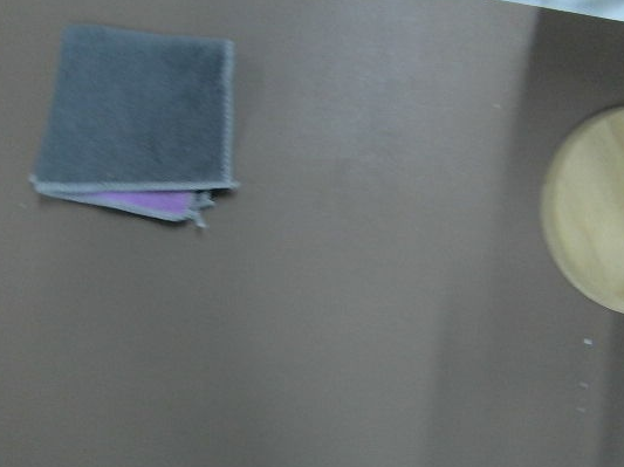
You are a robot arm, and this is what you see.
the point at 160,104 camera distance:
14.9 inches
the point at 316,148 z-depth:
15.1 inches
measured depth of the point at 55,425:
13.9 inches
sensor-to-point at 18,213 distance:
14.5 inches
distance camera to the point at 28,55:
15.1 inches
the point at 28,55–the point at 55,425 distance:
10.1 inches
